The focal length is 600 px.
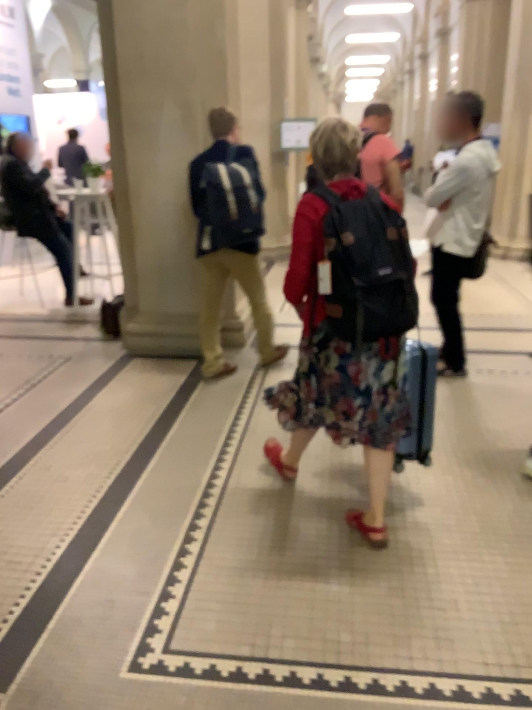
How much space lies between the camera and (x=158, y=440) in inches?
126

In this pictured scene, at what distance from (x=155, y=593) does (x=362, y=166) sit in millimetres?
2493

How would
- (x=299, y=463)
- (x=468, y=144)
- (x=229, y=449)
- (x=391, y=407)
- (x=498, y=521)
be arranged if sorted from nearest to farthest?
(x=391, y=407) → (x=498, y=521) → (x=299, y=463) → (x=229, y=449) → (x=468, y=144)

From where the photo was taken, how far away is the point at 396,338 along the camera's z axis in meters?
2.04

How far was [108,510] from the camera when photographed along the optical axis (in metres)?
2.57

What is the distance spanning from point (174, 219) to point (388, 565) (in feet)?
9.74

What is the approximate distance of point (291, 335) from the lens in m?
4.49

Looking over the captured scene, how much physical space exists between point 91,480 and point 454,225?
255 cm

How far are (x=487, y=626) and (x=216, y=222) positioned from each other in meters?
2.59

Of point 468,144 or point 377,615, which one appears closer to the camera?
point 377,615

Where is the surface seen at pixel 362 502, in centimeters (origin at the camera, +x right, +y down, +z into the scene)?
(42, 64, 260)

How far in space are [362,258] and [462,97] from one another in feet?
6.97

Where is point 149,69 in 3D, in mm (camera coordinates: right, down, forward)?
(-786, -1896, 4012)

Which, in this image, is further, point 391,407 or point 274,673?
point 391,407

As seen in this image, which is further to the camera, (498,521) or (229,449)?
(229,449)

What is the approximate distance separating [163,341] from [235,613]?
2808mm

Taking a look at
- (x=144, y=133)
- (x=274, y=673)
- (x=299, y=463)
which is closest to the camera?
(x=274, y=673)

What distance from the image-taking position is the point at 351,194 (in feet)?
6.90

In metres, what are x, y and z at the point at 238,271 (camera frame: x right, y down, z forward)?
(-0.18, -0.52, 3.84)

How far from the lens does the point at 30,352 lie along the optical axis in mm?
4562

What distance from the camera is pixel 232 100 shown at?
4438 millimetres

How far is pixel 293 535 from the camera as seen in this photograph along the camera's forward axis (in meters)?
2.40

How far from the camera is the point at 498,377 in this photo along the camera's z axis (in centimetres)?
399
